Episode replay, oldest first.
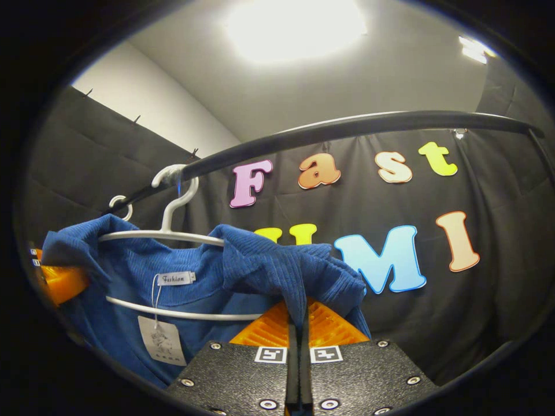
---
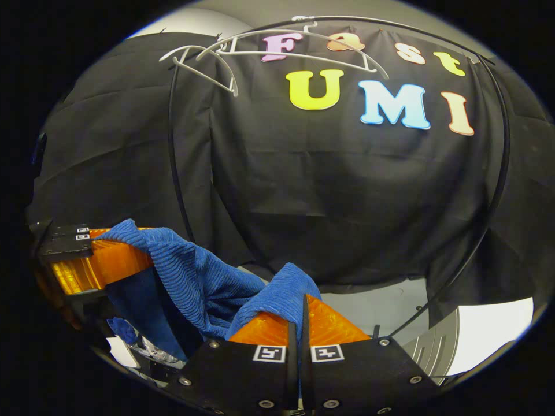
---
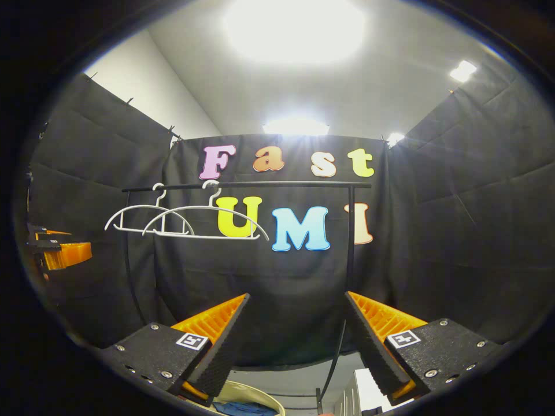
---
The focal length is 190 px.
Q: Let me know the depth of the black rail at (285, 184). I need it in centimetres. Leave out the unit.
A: 51.2
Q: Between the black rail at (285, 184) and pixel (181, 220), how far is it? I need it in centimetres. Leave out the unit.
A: 96.4
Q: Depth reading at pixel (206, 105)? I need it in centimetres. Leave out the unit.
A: 243.9
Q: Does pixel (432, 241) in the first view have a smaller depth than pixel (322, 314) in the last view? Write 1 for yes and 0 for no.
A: 1
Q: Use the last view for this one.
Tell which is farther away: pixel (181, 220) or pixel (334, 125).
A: pixel (334, 125)
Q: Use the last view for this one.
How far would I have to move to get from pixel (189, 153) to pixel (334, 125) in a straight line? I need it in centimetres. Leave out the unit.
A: 251.3
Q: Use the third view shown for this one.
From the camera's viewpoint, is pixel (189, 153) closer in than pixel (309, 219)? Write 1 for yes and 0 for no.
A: 0
